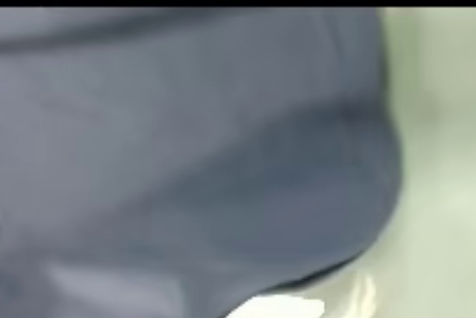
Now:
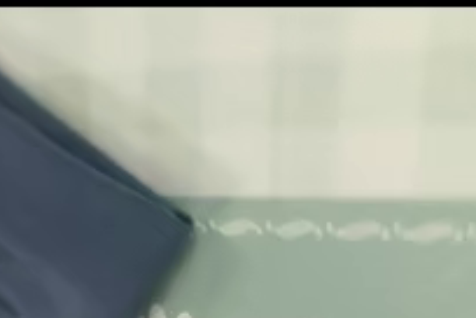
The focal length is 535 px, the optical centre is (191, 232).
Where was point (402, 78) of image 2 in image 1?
out of view
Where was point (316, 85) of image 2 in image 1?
out of view
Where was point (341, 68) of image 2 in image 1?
out of view
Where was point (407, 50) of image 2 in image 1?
out of view
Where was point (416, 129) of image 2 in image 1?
out of view
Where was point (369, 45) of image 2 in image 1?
out of view
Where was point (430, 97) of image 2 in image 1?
out of view
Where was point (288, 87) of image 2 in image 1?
out of view
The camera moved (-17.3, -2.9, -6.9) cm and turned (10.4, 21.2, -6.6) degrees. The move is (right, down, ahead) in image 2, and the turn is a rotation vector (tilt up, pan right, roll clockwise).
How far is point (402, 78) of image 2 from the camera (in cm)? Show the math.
Same point in image 1: out of view, so can't triangulate
Depth by eye ≈ 28.3 cm
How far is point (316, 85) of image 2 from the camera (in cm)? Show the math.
Same point in image 1: out of view, so can't triangulate
Depth by eye ≈ 30.2 cm
